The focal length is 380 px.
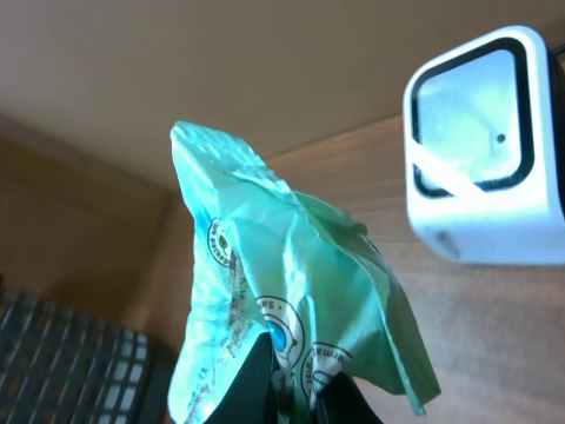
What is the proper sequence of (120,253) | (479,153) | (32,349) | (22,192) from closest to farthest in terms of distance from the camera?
(479,153) → (32,349) → (22,192) → (120,253)

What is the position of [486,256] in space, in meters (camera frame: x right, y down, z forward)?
(0.131, 0.028, 0.239)

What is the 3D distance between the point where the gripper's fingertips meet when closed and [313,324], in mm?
20

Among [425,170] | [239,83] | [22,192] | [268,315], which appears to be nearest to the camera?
[268,315]

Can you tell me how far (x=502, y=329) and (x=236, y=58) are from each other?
1.097 ft

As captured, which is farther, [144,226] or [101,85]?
[144,226]

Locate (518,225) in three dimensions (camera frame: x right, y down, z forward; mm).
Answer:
(123, 7, 193)

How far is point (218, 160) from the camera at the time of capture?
0.379 feet

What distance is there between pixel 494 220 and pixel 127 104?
0.516m

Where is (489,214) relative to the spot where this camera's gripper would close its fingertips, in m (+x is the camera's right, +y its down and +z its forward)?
(0.108, -0.033, 0.106)

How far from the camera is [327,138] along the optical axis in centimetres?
47.6

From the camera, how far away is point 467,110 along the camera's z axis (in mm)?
214

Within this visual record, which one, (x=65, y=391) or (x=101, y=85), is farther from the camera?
(x=101, y=85)

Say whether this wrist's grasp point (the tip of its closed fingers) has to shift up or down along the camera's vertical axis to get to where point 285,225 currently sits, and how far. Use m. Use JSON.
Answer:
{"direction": "up", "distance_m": 0.031}

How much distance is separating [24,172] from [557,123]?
93.3cm

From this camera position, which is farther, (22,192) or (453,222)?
(22,192)

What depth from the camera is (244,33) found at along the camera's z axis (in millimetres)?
351

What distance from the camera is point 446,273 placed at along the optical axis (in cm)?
27.3

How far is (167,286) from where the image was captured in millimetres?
716

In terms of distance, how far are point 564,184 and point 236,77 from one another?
1.087 ft

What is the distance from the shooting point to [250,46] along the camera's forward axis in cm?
36.7

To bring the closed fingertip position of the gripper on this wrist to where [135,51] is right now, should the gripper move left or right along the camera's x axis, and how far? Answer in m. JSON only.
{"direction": "left", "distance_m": 0.165}

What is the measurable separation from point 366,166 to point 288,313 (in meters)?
0.330

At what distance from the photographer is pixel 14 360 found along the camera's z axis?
0.453m

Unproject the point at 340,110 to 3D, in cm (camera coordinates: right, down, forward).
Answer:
(6.5, -11.2, 41.7)

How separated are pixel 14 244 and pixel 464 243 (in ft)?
2.848

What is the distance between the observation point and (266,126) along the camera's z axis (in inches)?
19.70
